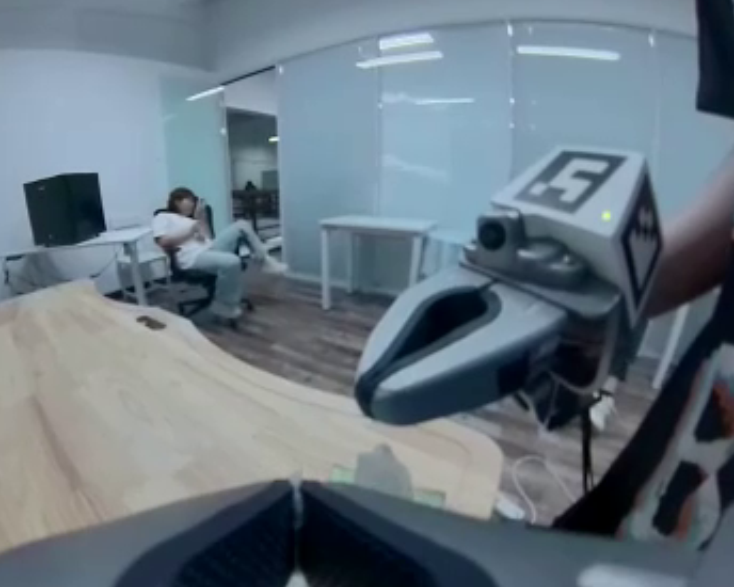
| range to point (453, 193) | 2.68 meters. |
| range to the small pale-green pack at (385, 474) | 0.19 meters. |
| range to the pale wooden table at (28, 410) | 0.28 meters. |
